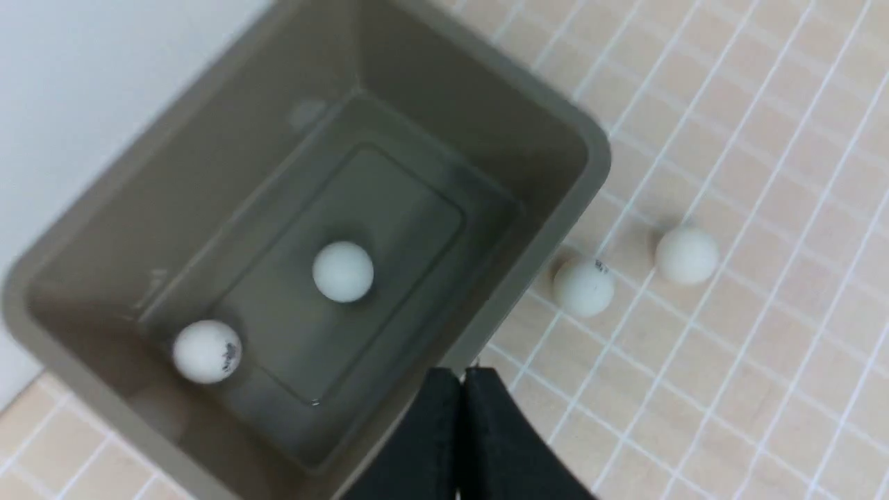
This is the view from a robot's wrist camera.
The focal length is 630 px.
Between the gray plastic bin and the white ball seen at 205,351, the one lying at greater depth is the gray plastic bin.
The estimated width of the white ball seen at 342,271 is 3.9 centimetres.
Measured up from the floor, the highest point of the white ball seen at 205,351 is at 4.6 centimetres.
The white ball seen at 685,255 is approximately 4.2 centimetres in width.
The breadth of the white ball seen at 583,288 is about 4.0 centimetres.
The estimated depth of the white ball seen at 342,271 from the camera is 39.7 centimetres.
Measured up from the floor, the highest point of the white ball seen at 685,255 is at 2.8 centimetres.
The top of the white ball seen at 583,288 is 3.8 centimetres above the floor.
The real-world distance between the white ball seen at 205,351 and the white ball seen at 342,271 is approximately 9.4 centimetres.
